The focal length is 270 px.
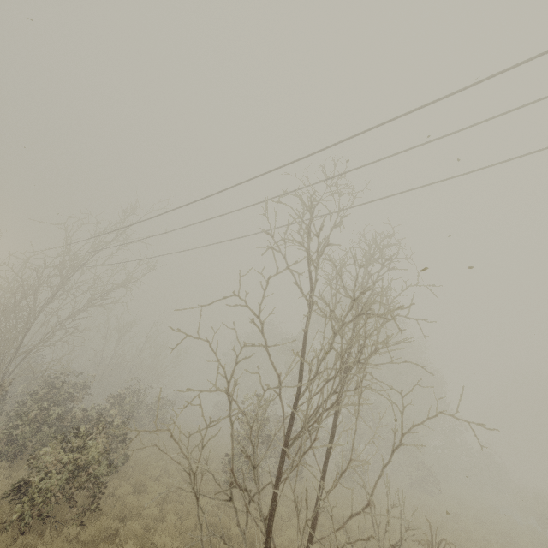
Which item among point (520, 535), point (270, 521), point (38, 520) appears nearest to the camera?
point (270, 521)

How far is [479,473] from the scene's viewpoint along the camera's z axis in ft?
91.3

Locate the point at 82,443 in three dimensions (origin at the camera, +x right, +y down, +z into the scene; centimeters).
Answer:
(-630, 557, 902)

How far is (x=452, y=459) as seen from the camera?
101ft

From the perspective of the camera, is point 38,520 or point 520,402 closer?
point 38,520

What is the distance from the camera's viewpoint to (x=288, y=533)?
9.36 metres

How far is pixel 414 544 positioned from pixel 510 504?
765 inches

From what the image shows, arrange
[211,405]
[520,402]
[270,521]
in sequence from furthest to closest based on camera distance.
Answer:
1. [211,405]
2. [520,402]
3. [270,521]

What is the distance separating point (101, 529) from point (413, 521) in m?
13.6

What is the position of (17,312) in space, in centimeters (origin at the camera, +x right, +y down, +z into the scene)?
(-1562, 237, 1669)

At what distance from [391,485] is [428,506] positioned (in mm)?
3710

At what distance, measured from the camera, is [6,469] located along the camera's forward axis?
9.91m

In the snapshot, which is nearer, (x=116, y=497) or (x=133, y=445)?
(x=116, y=497)

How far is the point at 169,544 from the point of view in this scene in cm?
712

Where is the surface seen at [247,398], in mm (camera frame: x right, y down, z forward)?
(-1386, 6401, 14078)

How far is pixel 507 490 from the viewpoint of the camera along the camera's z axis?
28.0m

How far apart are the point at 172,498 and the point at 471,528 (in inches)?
600

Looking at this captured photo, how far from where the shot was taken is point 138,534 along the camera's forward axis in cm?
714

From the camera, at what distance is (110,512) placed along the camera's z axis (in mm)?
8398

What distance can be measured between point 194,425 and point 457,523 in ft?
78.4

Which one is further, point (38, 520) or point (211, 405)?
point (211, 405)
